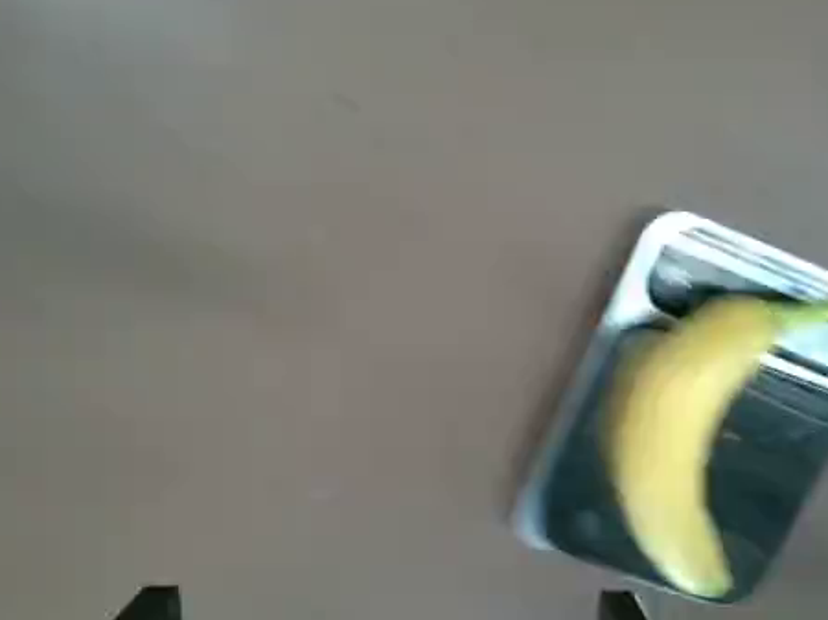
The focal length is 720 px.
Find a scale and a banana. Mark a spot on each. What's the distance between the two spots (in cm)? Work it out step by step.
Scale: pixel (782, 431), depth ~ 39.5 cm
Banana: pixel (672, 396), depth ~ 36.3 cm
Offset in the image plane ~ 7.6 cm
Depth offset = 39.5 - 36.3 = 3.2 cm
Distance = sqrt(offset in the image plane**2 + depth offset**2) = sqrt(7.6**2 + 3.2**2) = 8.2 cm
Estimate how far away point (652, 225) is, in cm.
37.0
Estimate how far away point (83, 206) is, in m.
0.379
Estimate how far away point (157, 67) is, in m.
0.358
